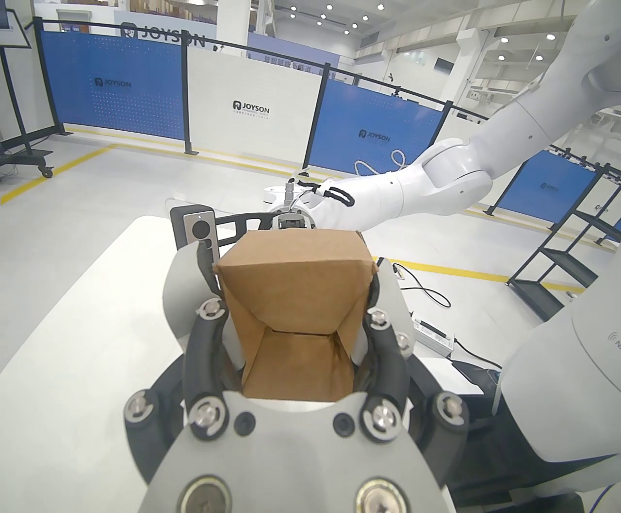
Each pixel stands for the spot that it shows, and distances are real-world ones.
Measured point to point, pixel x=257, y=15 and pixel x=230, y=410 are 5.33 m apart.
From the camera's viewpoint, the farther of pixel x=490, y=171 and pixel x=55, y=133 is pixel x=55, y=133.
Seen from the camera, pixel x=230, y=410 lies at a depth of 0.06 m.
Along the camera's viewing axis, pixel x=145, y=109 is 2.43 m out.
